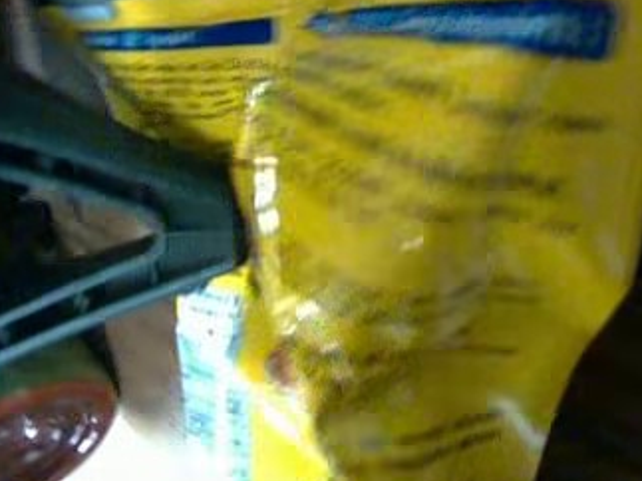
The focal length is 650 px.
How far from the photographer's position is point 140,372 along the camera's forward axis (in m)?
0.206

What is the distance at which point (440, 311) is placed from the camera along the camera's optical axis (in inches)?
2.62

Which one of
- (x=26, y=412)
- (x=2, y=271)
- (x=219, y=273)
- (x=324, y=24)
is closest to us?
(x=324, y=24)

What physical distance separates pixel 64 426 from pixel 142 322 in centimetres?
5.6

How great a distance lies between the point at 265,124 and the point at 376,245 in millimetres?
34

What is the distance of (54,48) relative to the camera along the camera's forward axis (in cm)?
16.2

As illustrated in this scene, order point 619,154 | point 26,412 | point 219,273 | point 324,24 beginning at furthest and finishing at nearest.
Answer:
point 26,412 → point 219,273 → point 324,24 → point 619,154

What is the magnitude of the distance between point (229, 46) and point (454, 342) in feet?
0.203

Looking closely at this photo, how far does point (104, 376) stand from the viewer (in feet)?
0.723

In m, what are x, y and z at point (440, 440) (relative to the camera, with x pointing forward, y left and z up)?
(0.066, -0.013, -0.021)

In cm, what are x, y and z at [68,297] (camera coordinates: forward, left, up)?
(12.6, 4.5, -1.0)

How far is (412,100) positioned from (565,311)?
0.027 m

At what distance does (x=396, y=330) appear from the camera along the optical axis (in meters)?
0.068

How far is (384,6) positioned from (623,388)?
5.1cm

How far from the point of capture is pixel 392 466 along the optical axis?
0.066 meters

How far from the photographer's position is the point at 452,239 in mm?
64

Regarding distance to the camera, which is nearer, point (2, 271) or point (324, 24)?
point (324, 24)

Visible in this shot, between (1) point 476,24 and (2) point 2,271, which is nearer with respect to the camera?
(1) point 476,24

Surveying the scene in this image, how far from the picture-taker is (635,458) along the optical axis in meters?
0.072

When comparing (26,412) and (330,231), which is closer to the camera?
(330,231)

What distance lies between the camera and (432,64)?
6.5cm

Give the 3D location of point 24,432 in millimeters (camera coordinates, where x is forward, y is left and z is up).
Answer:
(210, 89, -59)
